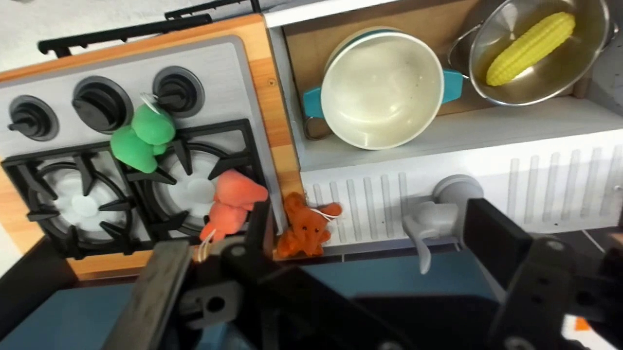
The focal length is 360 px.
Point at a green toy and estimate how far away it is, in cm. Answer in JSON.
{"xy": [141, 141], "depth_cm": 32.4}
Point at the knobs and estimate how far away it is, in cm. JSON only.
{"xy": [176, 93], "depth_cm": 32.3}
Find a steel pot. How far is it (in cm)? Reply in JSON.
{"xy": [579, 73], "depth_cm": 35.8}
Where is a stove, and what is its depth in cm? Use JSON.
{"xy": [84, 207], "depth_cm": 39.6}
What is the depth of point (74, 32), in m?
0.931
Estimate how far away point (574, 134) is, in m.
0.345
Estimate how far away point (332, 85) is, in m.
0.392
